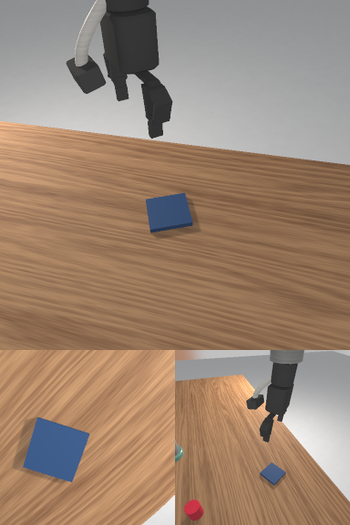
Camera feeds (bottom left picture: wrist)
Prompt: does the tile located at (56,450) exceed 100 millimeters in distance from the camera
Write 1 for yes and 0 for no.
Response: 1

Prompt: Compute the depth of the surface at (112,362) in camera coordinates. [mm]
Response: 243 millimeters

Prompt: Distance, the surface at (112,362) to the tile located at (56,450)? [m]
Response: 0.131 meters

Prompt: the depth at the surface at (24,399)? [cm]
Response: 24.0 centimeters

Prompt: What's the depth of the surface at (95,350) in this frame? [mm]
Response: 237 millimeters

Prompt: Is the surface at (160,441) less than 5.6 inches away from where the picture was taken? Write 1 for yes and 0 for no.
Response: 0

